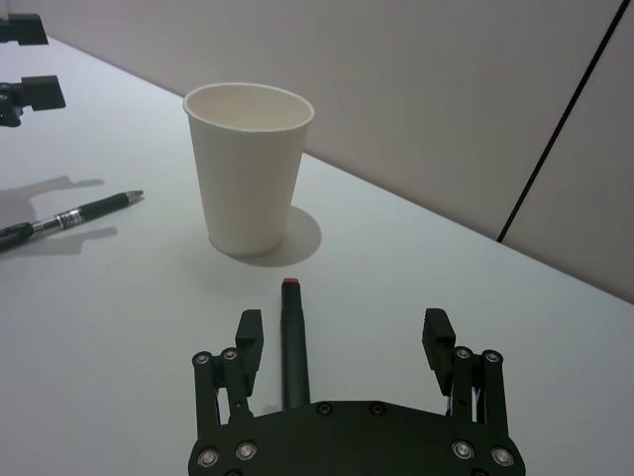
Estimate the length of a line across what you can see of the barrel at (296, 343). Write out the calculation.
True span ≈ 1.5 cm
Endpoints: (281, 343), (305, 343)
Span in pixels = 305 - 281 = 24 px
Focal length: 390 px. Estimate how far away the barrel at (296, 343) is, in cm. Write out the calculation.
Depth = focal length * true span / span in pixels = 390 * 1.5 / 24 = 24.4 cm
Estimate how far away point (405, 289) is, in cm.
31.5
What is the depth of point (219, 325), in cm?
25.9
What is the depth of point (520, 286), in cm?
34.0
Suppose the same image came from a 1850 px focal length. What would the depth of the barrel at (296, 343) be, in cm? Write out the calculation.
Depth = focal length * true span / span in pixels = 1850 * 1.5 / 24 = 115.6 cm
